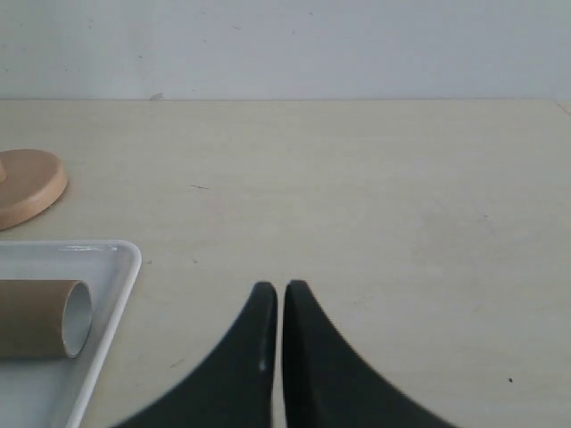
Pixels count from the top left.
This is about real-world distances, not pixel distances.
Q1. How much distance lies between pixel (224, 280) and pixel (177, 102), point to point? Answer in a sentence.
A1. Taking depth into account, pixel (224, 280) and pixel (177, 102) are 39.2 cm apart.

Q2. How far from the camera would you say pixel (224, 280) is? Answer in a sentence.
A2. Along the camera's viewing axis, pixel (224, 280) is 36.9 cm out.

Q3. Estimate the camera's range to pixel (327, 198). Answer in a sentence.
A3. The estimated depth of pixel (327, 198) from the camera is 46.2 cm.

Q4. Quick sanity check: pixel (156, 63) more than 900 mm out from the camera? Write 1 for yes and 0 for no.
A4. 0

